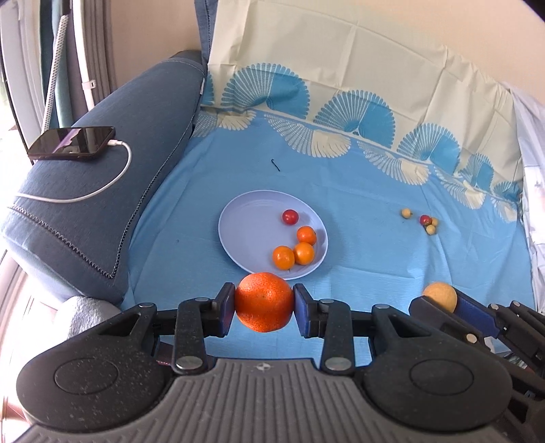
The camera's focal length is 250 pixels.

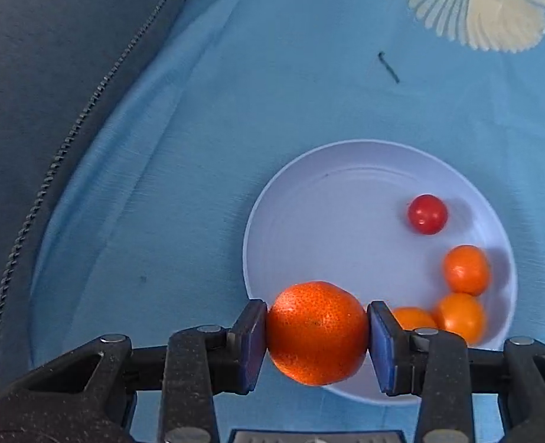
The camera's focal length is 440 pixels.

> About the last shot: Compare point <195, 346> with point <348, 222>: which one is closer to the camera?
Point <195, 346>
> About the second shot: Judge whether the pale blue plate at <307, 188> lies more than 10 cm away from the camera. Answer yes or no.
Yes
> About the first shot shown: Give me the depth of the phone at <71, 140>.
29 cm
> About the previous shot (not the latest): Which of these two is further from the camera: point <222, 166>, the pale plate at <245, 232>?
Point <222, 166>
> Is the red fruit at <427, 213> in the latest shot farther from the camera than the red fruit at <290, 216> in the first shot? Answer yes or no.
No
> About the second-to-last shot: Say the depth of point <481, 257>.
52 cm
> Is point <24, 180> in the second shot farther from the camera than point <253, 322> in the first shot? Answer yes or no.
Yes
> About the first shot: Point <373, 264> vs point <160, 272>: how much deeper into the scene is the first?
8 cm
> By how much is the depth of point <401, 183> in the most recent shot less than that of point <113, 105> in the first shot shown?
6 cm
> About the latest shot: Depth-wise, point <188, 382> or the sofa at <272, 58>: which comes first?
Point <188, 382>
